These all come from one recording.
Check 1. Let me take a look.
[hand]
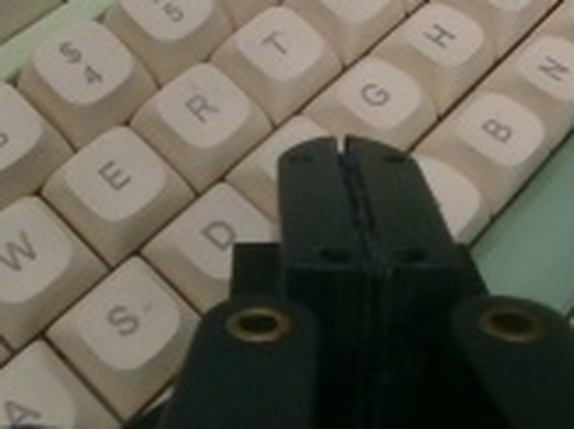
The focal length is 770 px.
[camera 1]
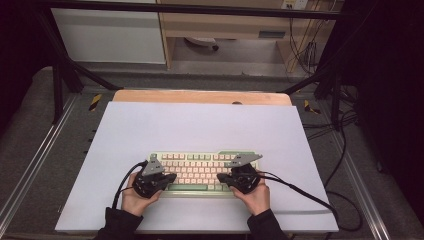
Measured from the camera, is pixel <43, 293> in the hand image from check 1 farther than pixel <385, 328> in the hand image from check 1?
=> Yes.
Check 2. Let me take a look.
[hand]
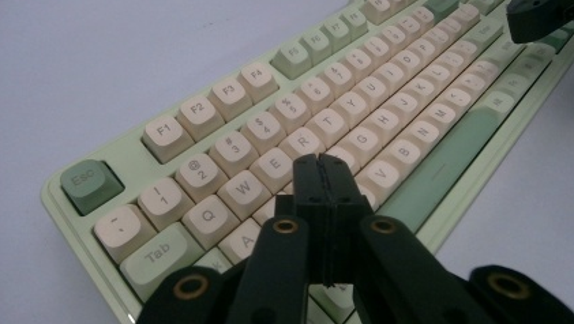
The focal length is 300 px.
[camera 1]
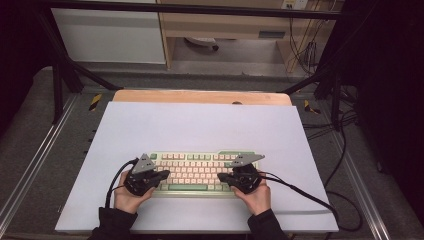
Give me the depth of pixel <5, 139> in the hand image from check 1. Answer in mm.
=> Around 118mm.
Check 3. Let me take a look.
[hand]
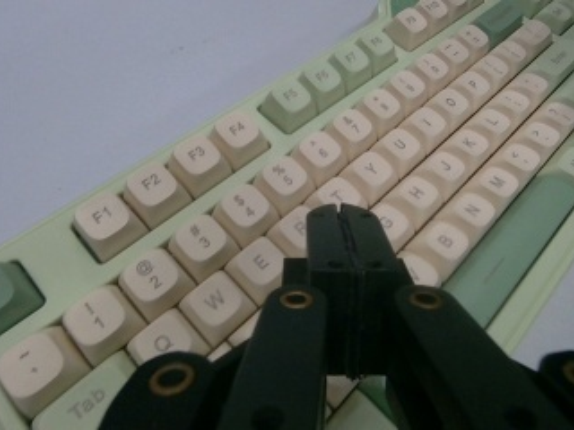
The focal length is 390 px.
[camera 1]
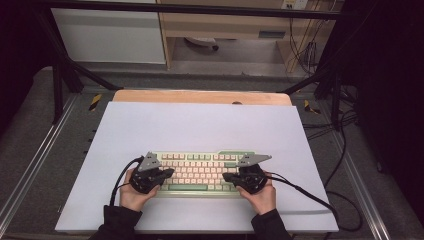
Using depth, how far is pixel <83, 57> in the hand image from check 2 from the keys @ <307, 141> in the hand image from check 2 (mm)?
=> Around 189mm.
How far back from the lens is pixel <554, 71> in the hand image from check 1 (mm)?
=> Around 139mm.
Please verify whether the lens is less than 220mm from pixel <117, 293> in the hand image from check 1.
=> Yes.
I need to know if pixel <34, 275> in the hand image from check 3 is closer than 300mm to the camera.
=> Yes.
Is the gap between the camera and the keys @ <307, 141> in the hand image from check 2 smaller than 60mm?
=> No.
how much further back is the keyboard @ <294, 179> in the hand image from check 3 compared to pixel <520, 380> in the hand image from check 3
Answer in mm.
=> Around 93mm.
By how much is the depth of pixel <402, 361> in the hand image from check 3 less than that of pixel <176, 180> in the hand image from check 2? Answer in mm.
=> 67mm.
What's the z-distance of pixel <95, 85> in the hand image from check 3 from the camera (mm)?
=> Around 219mm.
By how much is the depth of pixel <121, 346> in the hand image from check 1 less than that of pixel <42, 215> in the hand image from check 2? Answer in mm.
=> 43mm.
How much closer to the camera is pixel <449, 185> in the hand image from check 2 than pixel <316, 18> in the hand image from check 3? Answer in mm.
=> 118mm.
